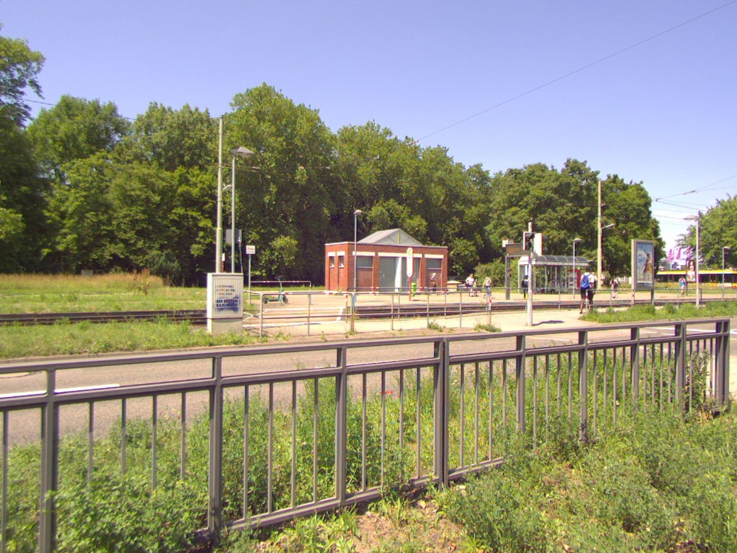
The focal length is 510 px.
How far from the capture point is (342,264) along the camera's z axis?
32634 mm

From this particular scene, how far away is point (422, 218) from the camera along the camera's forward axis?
6878 centimetres

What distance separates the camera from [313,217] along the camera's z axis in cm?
6549

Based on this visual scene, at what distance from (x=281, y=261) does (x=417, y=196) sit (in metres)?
24.0

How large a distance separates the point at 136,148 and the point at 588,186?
52516mm

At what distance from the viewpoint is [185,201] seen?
5135 centimetres

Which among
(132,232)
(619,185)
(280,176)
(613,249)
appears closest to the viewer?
(132,232)

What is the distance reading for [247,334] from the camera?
37.3 ft

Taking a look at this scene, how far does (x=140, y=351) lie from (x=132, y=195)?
139 ft

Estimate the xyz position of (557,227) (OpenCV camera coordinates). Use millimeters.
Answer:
(22239, -5610, 61005)

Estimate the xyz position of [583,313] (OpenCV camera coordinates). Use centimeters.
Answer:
(771, 129, 1864)

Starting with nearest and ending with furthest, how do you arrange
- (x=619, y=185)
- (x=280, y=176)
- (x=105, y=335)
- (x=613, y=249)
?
(x=105, y=335) → (x=280, y=176) → (x=613, y=249) → (x=619, y=185)

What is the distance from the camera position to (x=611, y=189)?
70254 millimetres

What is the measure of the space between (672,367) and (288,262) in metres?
50.2

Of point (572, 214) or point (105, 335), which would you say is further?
point (572, 214)

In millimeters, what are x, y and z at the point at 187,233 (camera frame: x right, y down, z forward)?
(-18663, -4226, 51081)

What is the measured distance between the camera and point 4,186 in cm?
3949

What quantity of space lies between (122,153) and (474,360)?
57.1 meters

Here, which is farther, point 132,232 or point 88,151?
point 88,151

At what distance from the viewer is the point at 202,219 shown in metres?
48.5

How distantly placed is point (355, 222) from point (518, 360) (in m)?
69.3

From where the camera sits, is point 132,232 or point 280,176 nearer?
point 132,232

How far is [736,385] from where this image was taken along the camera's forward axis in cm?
649
